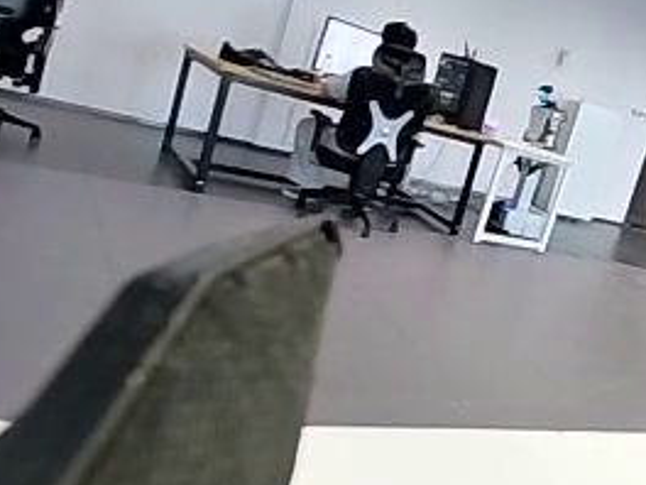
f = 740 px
Seen from the camera, the spot at 380,469 lies at a depth of 587 mm.
The estimated depth of the spot at 194,265 from the camera is 77 mm.
The distance from the camera to the spot at 285,287 comes out to 87 mm.
By my estimate, the spot at 201,368 is 71 mm from the camera.
In camera coordinates, the spot at 228,324 has a depth of 76 mm.
